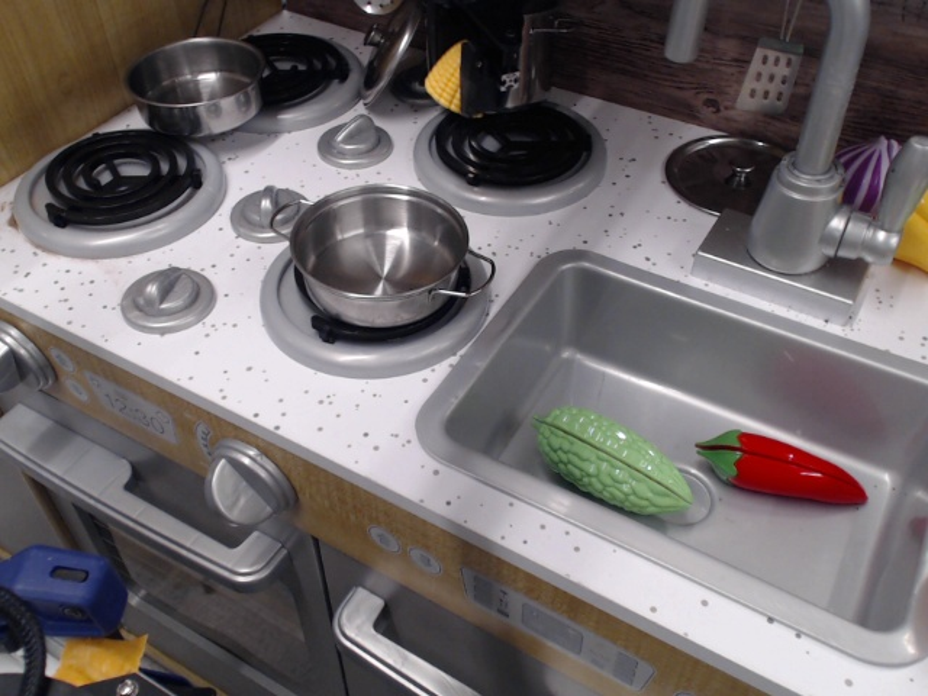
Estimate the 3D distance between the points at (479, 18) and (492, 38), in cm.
1.7
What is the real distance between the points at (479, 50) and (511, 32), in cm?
2.1
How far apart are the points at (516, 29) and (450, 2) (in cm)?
4.2
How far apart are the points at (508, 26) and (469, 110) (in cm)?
5.8
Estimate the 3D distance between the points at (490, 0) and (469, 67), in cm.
3.5
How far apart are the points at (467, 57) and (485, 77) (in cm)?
1.4
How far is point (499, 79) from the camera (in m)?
0.461
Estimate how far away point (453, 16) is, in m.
0.493
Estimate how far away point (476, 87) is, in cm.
47.7
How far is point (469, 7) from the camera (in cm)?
45.8
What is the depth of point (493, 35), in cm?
44.8
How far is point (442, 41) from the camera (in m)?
0.514
